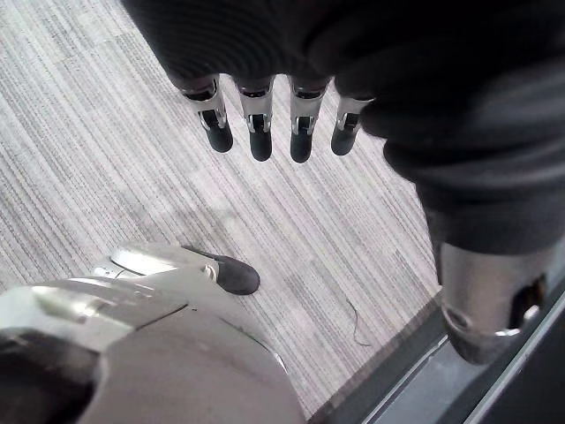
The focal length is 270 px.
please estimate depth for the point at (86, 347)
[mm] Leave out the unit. 94
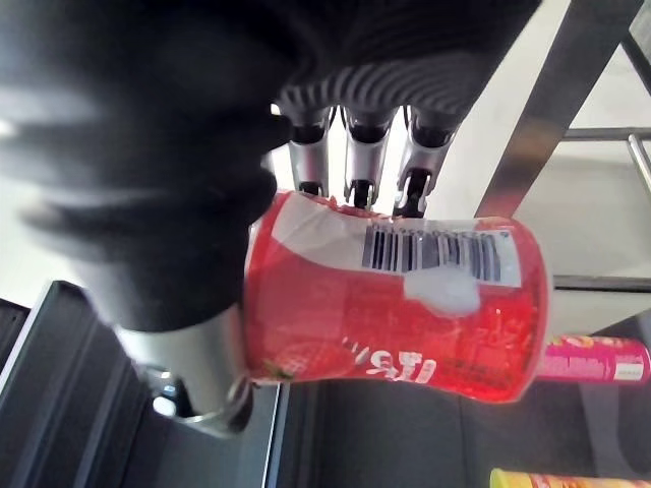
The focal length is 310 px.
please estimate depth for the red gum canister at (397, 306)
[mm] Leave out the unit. 85
